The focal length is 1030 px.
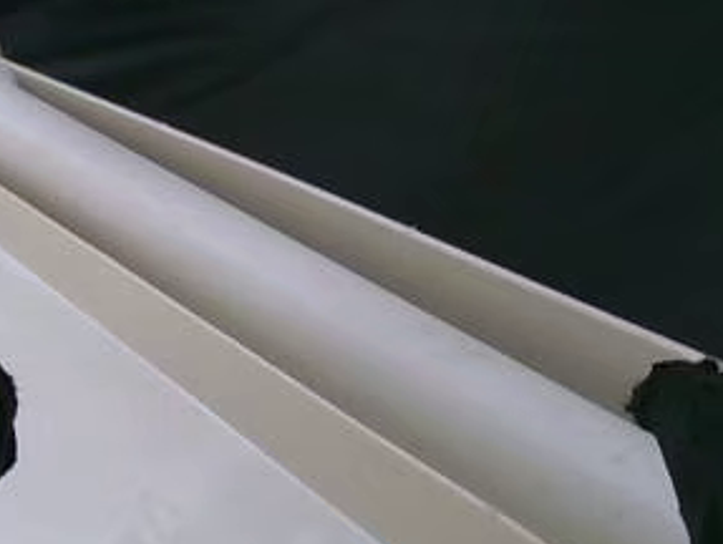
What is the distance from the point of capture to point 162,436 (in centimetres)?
23.3

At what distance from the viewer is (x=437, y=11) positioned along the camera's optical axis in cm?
45.9

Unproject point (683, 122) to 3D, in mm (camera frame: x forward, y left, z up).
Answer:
(340, -103, 48)

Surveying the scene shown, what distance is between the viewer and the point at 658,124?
0.34 meters

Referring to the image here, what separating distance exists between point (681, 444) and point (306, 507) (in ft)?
0.40

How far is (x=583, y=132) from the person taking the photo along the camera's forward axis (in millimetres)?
345

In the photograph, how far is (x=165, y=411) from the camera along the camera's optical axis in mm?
239

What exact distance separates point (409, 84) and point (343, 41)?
63 millimetres

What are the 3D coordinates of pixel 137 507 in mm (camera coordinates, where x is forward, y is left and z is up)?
(217, 48, -51)

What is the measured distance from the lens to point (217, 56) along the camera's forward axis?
46.1cm

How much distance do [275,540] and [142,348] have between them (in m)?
0.07

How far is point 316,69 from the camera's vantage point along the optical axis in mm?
430

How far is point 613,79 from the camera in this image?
37.2 centimetres

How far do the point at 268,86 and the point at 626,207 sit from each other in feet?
0.58

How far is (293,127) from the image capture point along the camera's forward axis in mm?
384

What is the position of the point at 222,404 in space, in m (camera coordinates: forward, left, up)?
(0.233, 0.032, -0.030)
